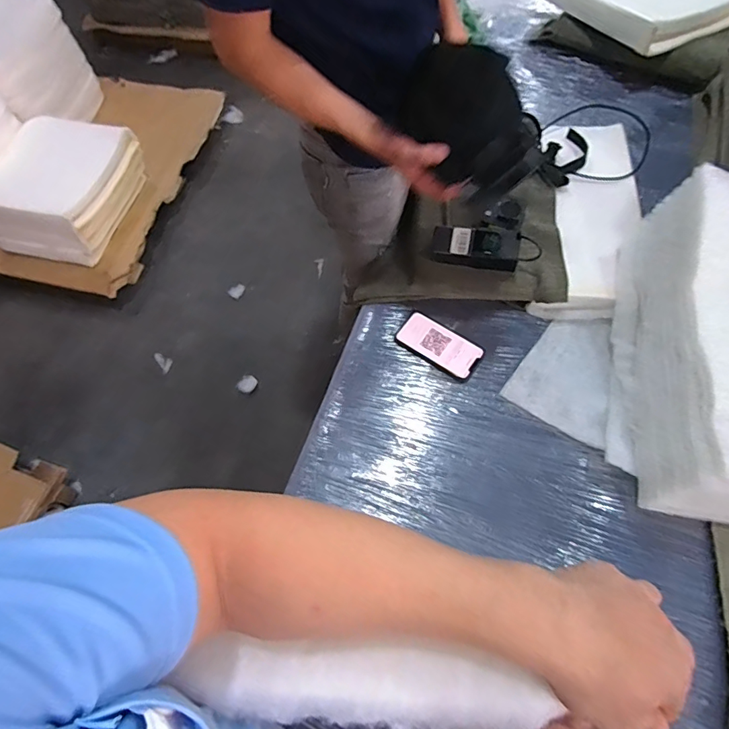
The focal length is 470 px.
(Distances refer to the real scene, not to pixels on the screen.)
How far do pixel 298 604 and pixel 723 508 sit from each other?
672 mm

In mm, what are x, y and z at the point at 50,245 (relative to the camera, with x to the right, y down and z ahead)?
(-1116, -421, 1679)

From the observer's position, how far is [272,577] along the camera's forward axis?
0.912ft

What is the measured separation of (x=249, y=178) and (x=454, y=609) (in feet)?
6.159

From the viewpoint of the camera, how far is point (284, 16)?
0.626 m

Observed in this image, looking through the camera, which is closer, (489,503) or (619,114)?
(489,503)

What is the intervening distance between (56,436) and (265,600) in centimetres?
163.7

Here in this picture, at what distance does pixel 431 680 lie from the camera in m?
0.306

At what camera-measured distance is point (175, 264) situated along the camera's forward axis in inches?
71.66

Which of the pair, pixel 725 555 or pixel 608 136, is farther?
pixel 608 136

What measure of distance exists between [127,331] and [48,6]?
1.309 metres

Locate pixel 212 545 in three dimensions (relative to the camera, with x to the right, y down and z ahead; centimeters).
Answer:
(-8.9, 10.7, 27.3)

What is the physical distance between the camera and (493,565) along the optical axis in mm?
302

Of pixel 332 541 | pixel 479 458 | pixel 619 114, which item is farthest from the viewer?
pixel 619 114

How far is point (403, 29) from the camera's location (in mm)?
627

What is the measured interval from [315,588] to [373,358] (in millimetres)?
622

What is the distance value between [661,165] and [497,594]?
1.167 m

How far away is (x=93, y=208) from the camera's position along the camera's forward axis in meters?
1.644

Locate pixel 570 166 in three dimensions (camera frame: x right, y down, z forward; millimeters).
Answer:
(421, -403, 951)

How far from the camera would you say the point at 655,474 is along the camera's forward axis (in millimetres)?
696

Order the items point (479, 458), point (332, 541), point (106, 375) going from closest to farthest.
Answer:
point (332, 541) < point (479, 458) < point (106, 375)

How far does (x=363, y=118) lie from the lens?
2.247 ft
